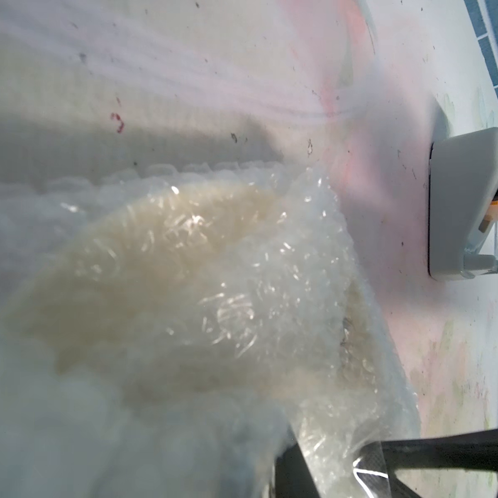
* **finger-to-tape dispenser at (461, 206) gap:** 0.224 meters
